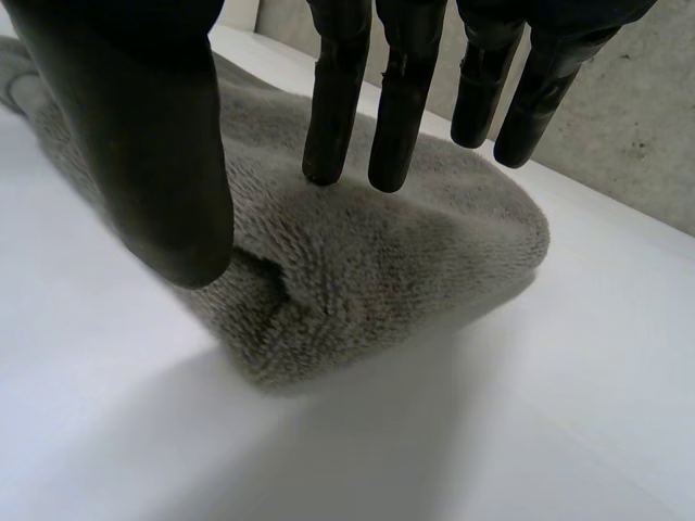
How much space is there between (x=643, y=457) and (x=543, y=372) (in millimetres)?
52

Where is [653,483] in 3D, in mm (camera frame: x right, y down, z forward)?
(130, 95, 178)

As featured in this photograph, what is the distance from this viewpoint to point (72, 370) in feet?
0.478

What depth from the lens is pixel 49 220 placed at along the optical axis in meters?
0.201

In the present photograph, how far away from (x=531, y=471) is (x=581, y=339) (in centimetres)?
10.9

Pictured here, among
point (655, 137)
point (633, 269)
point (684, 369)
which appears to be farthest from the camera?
point (655, 137)

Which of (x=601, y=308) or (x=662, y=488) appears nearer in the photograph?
(x=662, y=488)

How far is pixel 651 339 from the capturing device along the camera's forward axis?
10.59 inches

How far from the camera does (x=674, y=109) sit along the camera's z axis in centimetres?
53.8

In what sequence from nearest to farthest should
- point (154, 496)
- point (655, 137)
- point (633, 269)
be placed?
point (154, 496) < point (633, 269) < point (655, 137)

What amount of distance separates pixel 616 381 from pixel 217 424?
0.667ft

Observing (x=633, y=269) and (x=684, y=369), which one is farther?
(x=633, y=269)

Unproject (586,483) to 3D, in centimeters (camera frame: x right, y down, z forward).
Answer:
(9.6, 9.0, 16.8)

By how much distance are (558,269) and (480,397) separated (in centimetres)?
16.2

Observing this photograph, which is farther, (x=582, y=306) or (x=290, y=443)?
(x=582, y=306)

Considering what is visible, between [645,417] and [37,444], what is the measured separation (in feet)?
0.837

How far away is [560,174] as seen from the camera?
63.1 centimetres

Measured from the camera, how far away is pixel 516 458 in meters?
0.167

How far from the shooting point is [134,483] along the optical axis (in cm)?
12.6

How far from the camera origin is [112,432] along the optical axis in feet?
0.443

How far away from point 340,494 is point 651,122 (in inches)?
24.98

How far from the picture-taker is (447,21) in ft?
2.246

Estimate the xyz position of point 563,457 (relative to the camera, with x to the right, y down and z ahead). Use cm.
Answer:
(9.0, 8.2, 17.4)
